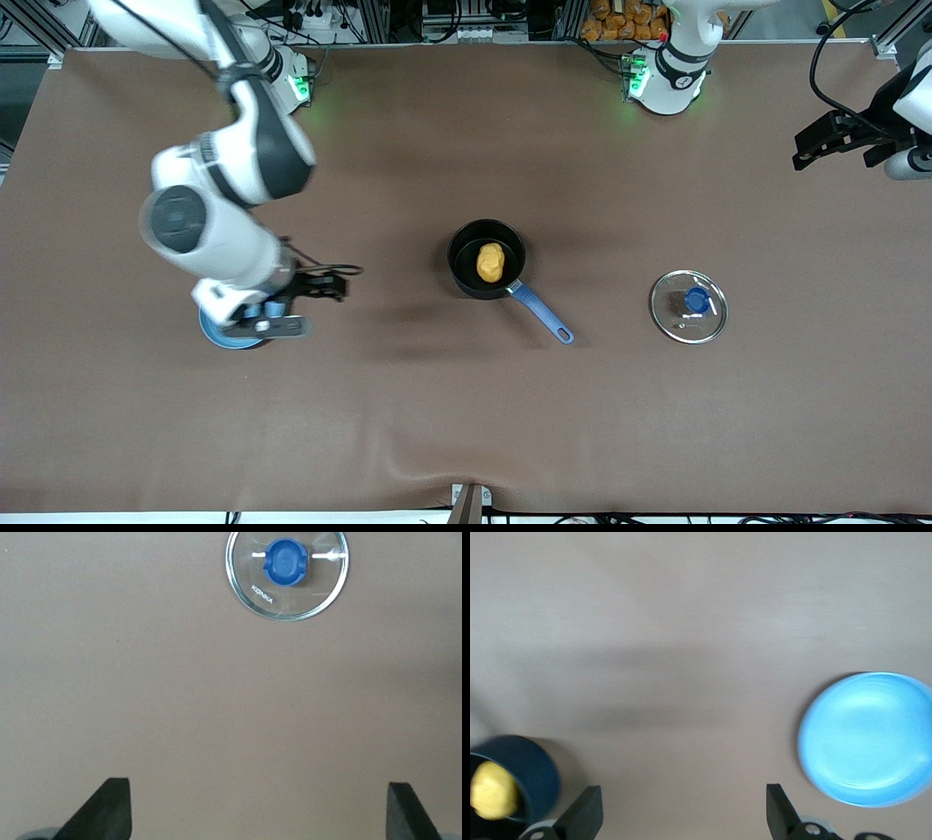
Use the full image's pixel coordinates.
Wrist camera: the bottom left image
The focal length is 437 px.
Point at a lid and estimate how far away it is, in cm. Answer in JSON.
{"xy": [288, 561], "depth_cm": 55.7}
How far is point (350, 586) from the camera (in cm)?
62.3
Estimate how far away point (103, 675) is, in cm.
66.0
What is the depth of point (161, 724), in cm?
67.3
